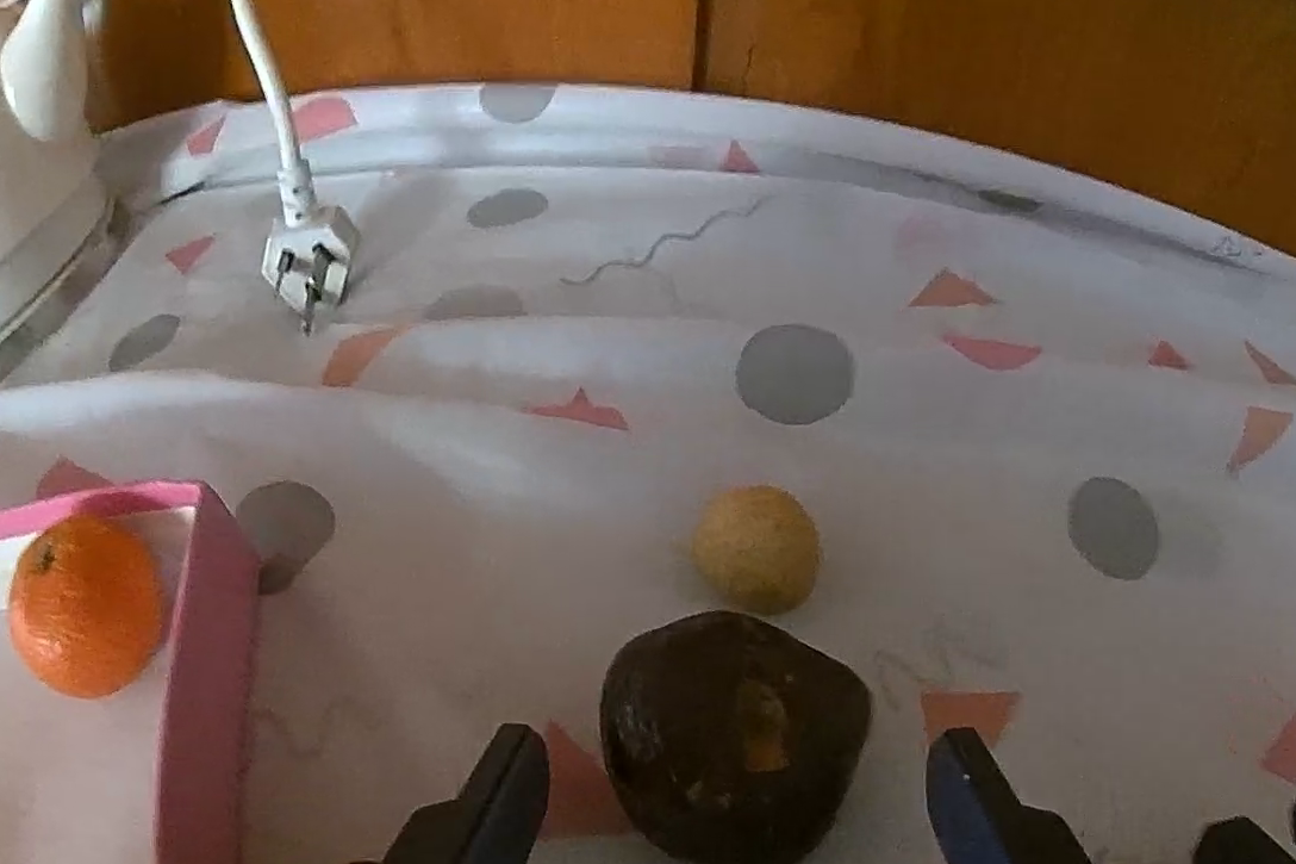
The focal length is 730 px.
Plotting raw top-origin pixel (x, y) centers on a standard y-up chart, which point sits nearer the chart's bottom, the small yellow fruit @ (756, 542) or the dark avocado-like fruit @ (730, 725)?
The small yellow fruit
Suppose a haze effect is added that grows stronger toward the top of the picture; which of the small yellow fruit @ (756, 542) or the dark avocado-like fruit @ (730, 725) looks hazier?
The small yellow fruit
